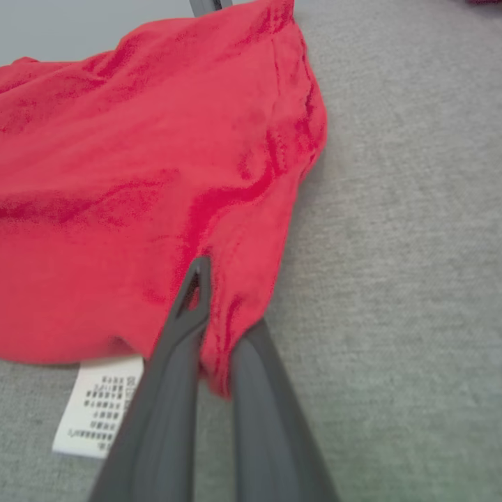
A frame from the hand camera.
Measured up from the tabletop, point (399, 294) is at 0 inches.
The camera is 4 inches above the tabletop.
